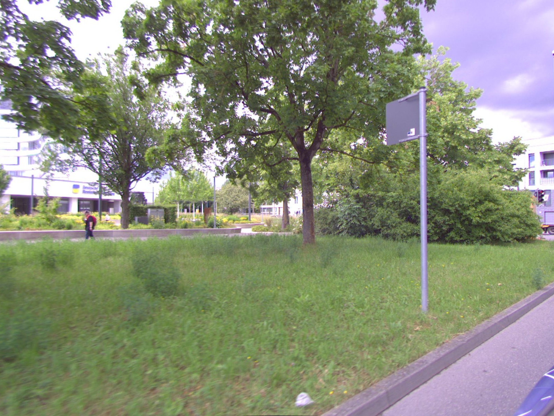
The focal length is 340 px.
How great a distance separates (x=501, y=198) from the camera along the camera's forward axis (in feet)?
49.7

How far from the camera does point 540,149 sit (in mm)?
55739

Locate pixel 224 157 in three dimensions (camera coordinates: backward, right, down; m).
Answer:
(-14.65, -2.21, -2.06)

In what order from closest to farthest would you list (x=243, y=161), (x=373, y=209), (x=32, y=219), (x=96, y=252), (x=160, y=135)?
(x=96, y=252), (x=160, y=135), (x=243, y=161), (x=373, y=209), (x=32, y=219)

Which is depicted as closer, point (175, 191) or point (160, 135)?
point (160, 135)

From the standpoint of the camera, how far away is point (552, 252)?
11259 millimetres

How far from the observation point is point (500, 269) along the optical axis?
724 centimetres

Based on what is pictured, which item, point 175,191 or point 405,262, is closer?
point 405,262

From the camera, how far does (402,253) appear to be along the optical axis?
9424 millimetres

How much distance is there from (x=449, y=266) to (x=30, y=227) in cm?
2049

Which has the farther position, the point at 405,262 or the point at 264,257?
the point at 264,257

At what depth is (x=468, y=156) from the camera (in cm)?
2123

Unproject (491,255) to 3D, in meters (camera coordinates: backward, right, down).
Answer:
(-9.59, 6.01, 1.27)

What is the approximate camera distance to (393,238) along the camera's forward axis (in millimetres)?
17593

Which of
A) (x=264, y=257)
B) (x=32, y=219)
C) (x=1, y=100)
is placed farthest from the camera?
(x=32, y=219)

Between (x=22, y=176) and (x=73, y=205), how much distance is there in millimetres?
9047

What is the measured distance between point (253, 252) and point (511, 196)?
14.7 meters

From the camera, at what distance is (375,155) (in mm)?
12827

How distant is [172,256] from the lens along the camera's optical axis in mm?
8822

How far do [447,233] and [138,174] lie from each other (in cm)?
1831

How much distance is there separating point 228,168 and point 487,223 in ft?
39.0

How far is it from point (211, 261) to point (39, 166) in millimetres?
16454

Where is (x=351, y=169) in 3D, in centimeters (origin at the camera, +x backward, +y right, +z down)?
(-1949, 424, -209)
